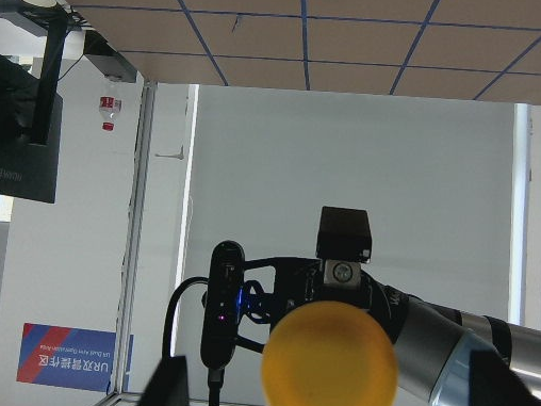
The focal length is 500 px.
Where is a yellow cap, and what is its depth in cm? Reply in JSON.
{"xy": [328, 362], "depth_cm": 23.2}
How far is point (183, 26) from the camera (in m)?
1.06
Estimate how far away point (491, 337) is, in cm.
54.6
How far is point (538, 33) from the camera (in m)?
0.98
